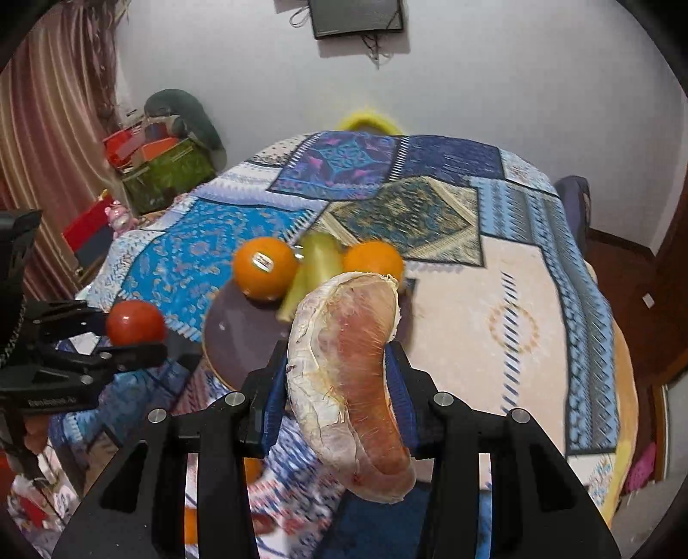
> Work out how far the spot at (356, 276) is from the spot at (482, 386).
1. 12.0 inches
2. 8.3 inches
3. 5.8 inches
3.
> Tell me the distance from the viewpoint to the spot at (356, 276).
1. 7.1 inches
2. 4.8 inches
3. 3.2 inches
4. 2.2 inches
2.
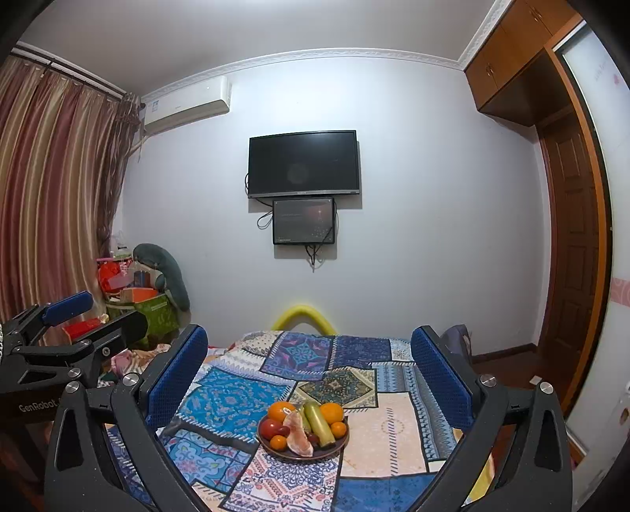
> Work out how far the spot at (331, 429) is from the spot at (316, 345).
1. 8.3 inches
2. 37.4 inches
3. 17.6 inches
3.
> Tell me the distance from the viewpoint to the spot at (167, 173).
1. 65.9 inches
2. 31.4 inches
1.
